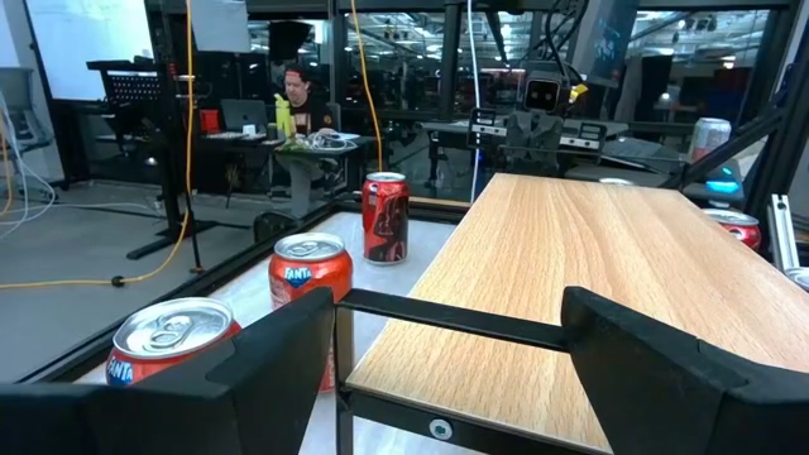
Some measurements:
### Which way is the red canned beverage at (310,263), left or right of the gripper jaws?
left

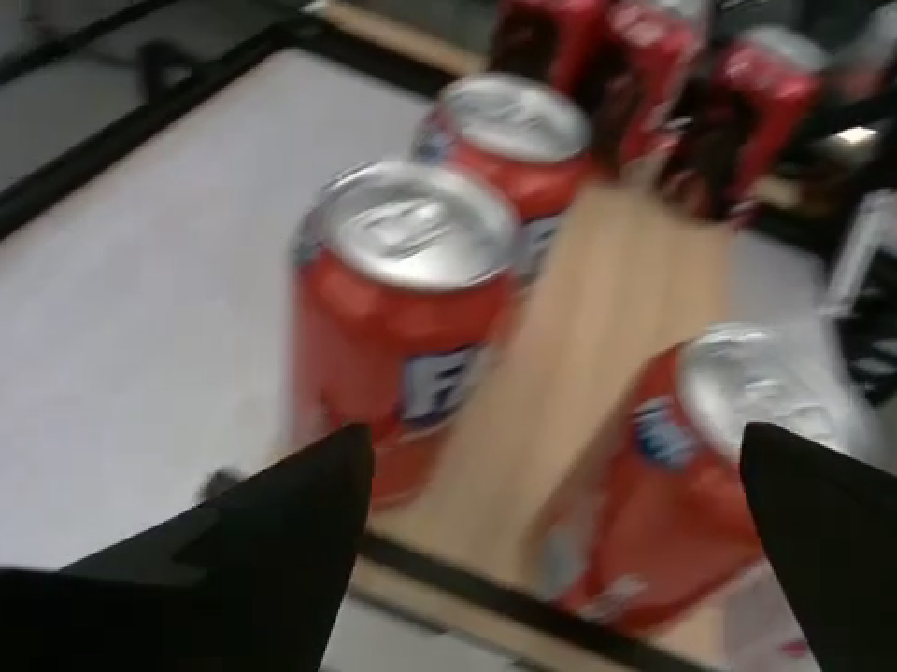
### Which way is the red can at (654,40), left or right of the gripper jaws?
right

